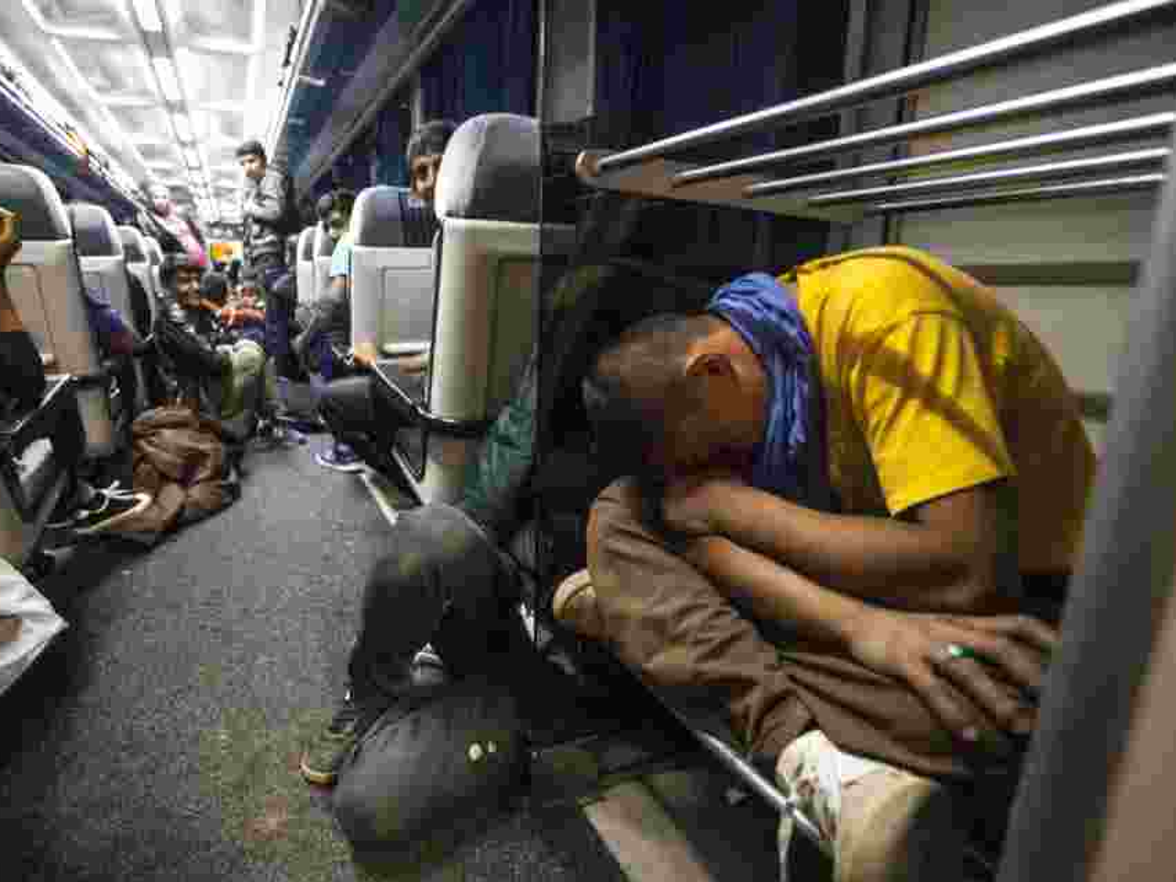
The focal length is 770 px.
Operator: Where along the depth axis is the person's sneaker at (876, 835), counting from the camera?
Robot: 0.73 meters
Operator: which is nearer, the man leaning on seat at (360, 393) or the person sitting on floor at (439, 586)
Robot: the person sitting on floor
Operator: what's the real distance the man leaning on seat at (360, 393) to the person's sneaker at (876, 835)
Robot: 1.95 meters
